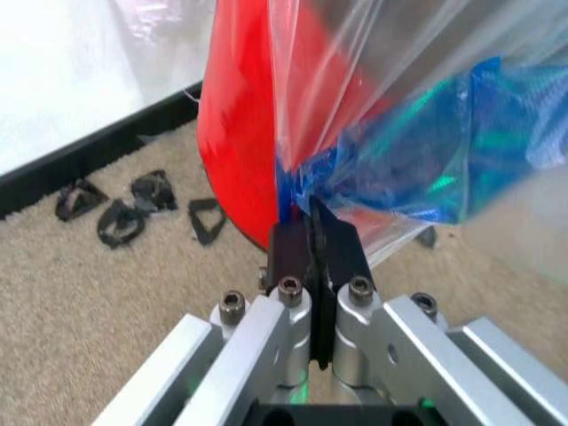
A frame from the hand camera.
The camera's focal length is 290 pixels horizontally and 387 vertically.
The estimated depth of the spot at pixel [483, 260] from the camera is 46.0 centimetres.
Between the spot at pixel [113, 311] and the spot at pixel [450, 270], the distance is 49.0 centimetres.
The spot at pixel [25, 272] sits 38.5 centimetres from the camera.
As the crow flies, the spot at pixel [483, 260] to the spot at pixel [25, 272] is 67.4 centimetres.
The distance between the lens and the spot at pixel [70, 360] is 34.5 centimetres.
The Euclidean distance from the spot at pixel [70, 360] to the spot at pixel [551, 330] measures 65.0 centimetres.
